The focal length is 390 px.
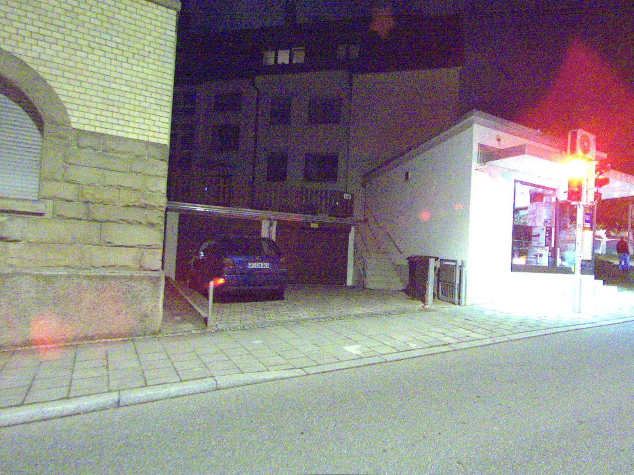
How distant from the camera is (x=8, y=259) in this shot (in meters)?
4.98

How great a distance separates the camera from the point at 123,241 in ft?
18.2

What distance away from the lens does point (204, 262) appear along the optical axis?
26.3ft

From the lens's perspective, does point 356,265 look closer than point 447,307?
No

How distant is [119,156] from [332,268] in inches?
354

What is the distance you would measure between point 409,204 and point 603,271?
12532 millimetres

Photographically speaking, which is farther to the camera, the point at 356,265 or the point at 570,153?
the point at 356,265

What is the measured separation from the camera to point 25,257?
16.6ft

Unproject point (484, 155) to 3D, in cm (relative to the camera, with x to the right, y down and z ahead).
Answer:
(383, -180, 871)

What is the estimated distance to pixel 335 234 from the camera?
44.8 ft

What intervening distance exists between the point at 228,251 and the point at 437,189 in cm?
565

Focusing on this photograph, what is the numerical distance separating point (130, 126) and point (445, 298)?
744 cm

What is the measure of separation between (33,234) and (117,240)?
0.91m

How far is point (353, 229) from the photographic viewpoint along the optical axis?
15.5 metres

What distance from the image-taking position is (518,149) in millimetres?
7936

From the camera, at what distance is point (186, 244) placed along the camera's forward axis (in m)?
12.3

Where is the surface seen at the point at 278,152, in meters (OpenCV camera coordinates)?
(-1.85, -4.01, 19.44)

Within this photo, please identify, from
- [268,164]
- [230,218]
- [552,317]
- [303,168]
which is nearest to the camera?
[552,317]

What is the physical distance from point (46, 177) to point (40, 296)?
1.44 metres

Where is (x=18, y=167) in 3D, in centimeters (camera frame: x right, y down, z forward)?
(-380, -86, 523)

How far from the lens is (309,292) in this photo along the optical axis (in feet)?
32.4

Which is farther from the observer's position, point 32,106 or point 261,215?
point 261,215

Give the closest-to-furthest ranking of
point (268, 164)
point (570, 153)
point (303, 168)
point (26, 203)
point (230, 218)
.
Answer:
point (26, 203) < point (570, 153) < point (230, 218) < point (303, 168) < point (268, 164)
